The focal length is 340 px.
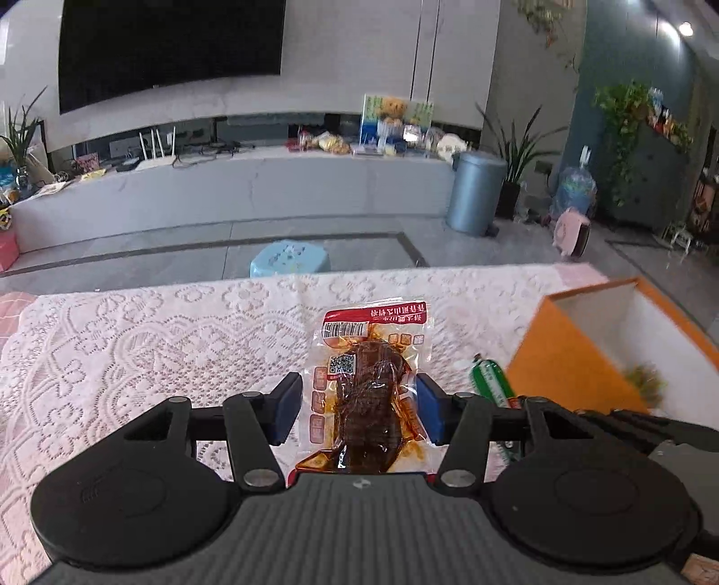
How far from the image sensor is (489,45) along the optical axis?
4.682 feet

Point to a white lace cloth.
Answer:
[157, 342]

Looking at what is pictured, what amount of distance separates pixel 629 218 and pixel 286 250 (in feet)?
9.216

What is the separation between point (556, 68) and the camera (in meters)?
1.551

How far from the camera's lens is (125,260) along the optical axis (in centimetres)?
120.3

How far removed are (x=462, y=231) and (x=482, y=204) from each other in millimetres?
180

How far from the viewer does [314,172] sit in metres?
1.460

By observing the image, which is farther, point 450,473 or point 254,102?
point 254,102

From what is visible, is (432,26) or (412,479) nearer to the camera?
(412,479)

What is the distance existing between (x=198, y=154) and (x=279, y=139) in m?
0.442

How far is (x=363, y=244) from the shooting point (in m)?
1.433

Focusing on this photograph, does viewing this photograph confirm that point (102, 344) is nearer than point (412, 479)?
No

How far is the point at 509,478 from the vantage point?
2.23 inches

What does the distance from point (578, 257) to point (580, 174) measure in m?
0.778

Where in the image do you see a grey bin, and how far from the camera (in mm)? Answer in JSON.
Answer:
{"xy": [477, 198], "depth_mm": 1519}

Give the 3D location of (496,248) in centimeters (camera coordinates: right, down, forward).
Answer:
(66.9, -26.7, 154.8)

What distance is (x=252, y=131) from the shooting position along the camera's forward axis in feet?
4.995

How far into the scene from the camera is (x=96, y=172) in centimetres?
123.4

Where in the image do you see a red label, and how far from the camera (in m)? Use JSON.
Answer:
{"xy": [397, 313], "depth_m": 0.186}

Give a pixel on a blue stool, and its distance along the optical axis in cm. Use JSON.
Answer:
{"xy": [290, 261], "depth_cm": 96.6}

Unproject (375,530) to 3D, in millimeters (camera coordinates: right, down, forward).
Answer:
(2, 41, 50)

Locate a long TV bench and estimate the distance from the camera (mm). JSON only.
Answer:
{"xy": [234, 189], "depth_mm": 1410}
